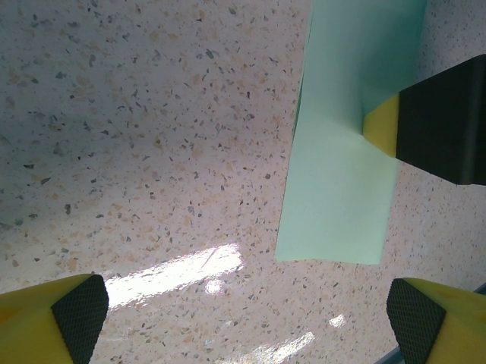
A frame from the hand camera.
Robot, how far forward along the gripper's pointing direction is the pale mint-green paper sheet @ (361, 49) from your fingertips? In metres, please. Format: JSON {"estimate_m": 0.161}
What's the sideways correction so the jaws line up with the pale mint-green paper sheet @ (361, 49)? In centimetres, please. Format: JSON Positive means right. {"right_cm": 8.0}
